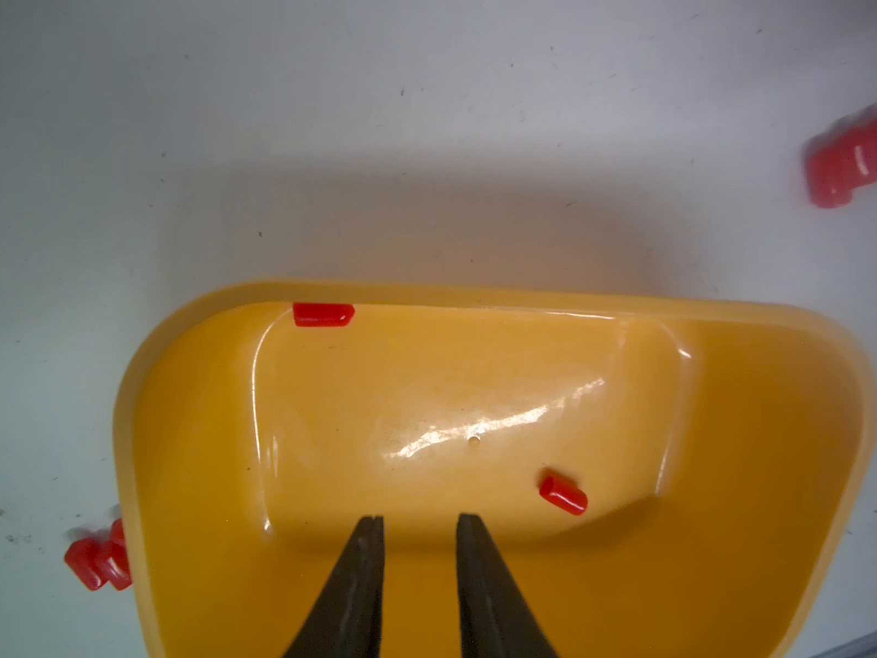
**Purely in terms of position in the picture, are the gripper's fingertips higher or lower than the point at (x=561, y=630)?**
higher

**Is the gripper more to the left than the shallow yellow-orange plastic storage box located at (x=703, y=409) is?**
yes

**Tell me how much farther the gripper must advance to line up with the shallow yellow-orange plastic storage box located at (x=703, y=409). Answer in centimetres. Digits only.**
8.3

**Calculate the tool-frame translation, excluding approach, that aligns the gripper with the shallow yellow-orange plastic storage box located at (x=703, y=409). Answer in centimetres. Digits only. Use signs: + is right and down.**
(14.0, 3.0)

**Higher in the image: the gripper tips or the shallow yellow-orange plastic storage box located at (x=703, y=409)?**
the shallow yellow-orange plastic storage box located at (x=703, y=409)

